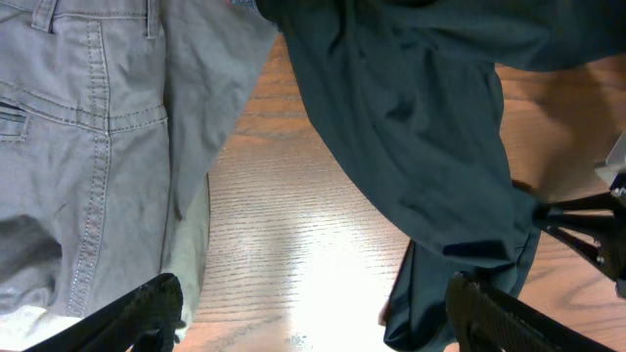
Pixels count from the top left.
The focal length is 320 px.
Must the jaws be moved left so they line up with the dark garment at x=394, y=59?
no
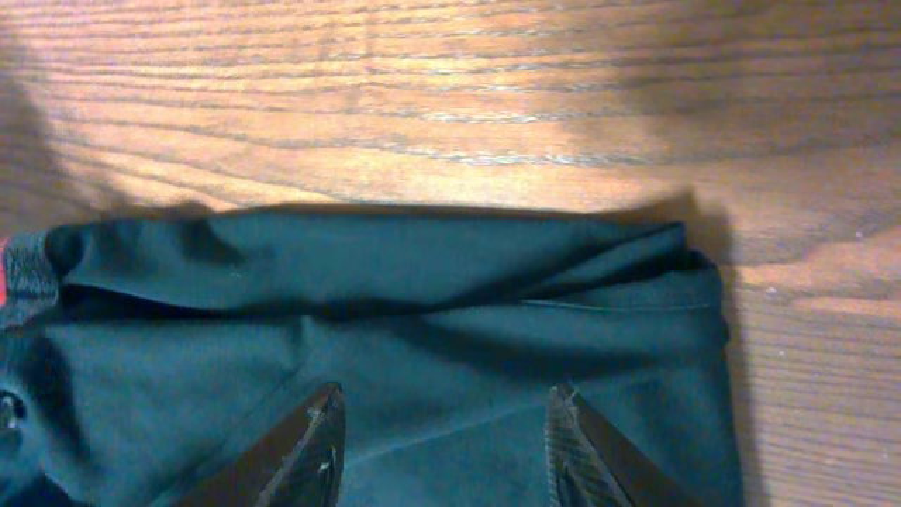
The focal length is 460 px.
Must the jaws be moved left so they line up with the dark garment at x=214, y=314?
yes
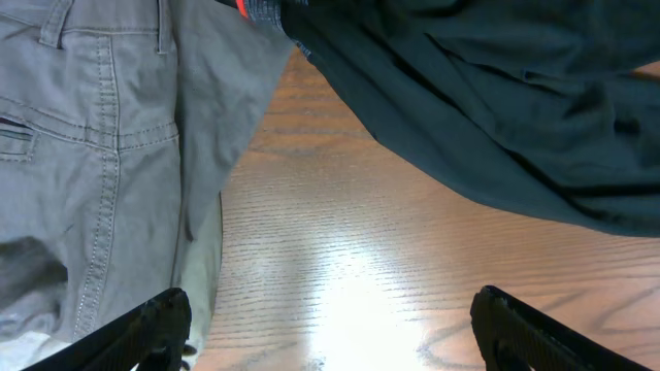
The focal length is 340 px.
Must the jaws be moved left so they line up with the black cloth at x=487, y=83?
no
